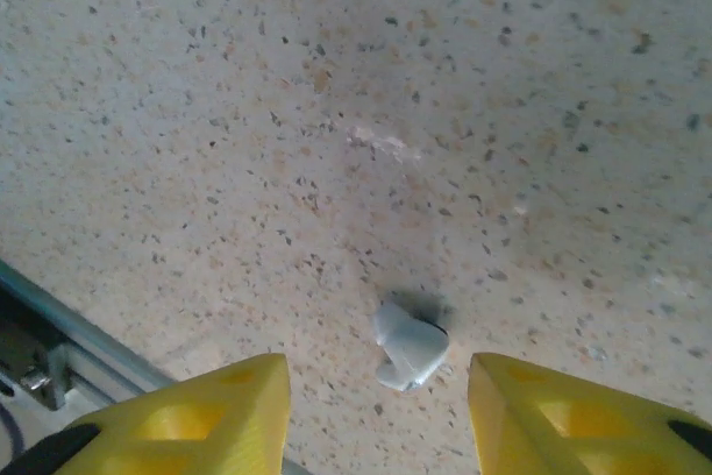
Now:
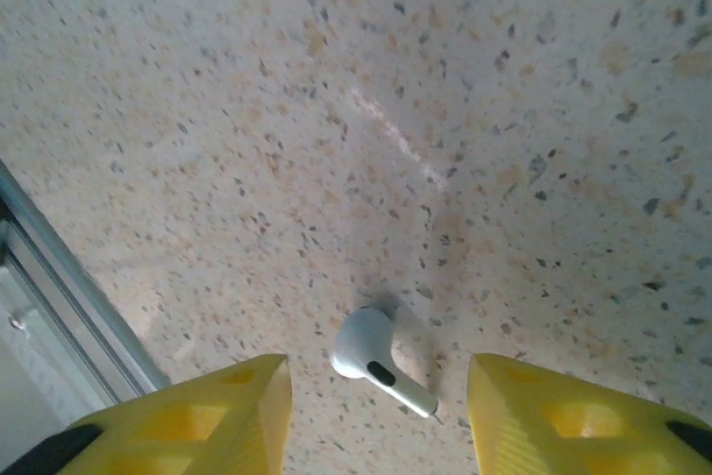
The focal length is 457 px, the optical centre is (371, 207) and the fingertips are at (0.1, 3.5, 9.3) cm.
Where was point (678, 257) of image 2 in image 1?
out of view
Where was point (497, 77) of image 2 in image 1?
[506, 53]
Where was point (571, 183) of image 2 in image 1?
[609, 127]
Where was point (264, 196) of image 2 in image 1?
[311, 237]
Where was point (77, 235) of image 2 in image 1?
[136, 335]
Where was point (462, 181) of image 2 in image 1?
[501, 160]
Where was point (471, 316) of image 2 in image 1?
[550, 283]
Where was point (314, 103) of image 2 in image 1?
[335, 134]
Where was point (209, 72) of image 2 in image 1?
[224, 140]
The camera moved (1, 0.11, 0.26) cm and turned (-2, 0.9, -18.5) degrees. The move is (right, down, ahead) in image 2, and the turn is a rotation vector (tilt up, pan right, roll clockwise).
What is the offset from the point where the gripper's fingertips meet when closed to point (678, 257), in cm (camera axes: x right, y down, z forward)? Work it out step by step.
Same point in image 1: out of view, so can't triangulate
Depth ≈ 8.1 cm
Right of the camera = (x - centre x) * depth / focal length = (678 - 371) * 8.1 / 457 = 5.4 cm
Down from the camera = (y - centre y) * depth / focal length = (257 - 207) * 8.1 / 457 = 0.9 cm
From the fingertips = (right, down, depth) - fingertips = (5.4, 0.9, 8.1) - (0.1, 3.5, 9.3) = (5.3, -2.6, -1.2) cm
Between the fingers? no
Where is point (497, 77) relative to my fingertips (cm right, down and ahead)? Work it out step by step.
Same point in image 1: (506, 53)
Lens distortion: small
Corrected for the turn = (506, 53) rotated by (2, -0.9, 18.5) degrees = (544, 86)
Shift in x = 544 - 497 = 47 px
Pixels from centre = 544 - 371 = 173 px
Depth = (focal length * move right - pixels from centre * move ahead) / shift = (457 * 1 - 173 * 0.26) / 47 = (457 - 44.98) / 47 = 412.02 / 47 = 8.8 cm
Right of the camera = (x - centre x) * depth / focal length = (497 - 371) * 8.8 / 457 = 2.4 cm
Down from the camera = (y - centre y) * depth / focal length = (77 - 207) * 8.8 / 457 = -2.5 cm
From the fingertips = (right, down, depth) - fingertips = (2.4, -2.5, 8.8) - (0.1, 3.5, 9.3) = (2.3, -6.0, -0.5) cm
Between the fingers? no
